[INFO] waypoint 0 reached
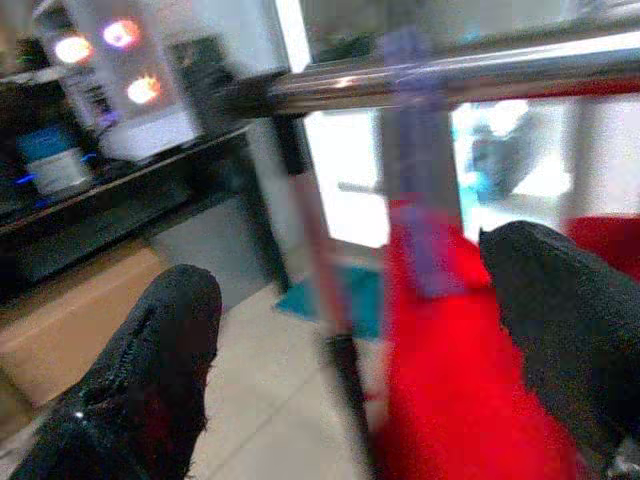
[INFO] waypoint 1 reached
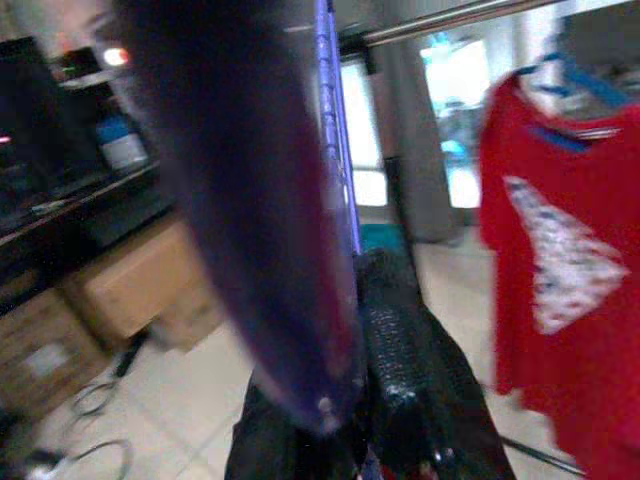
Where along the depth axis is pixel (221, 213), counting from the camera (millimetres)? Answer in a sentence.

From where the picture was taken, pixel (221, 213) is about 66 mm away.

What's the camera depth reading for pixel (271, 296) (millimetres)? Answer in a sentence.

In camera coordinates, pixel (271, 296) has a depth of 68 mm.

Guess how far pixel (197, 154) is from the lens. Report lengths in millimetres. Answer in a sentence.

The distance from the camera to pixel (197, 154) is 63 mm.

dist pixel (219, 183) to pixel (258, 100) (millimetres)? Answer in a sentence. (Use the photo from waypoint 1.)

From pixel (219, 183) to pixel (258, 100) it is 14 mm.

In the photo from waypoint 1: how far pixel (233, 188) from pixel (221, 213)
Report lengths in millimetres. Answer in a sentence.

Measured point to point, pixel (233, 188) and pixel (221, 213) are 5 mm apart.

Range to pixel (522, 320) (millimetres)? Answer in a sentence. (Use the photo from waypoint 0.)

The estimated depth of pixel (522, 320) from the camera is 87 mm.

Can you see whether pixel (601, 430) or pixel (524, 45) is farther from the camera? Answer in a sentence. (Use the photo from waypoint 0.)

Of pixel (601, 430) and pixel (524, 45), the one sitting further away is pixel (524, 45).

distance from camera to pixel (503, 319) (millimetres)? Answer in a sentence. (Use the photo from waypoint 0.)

By my estimate, pixel (503, 319) is 98 mm from the camera.

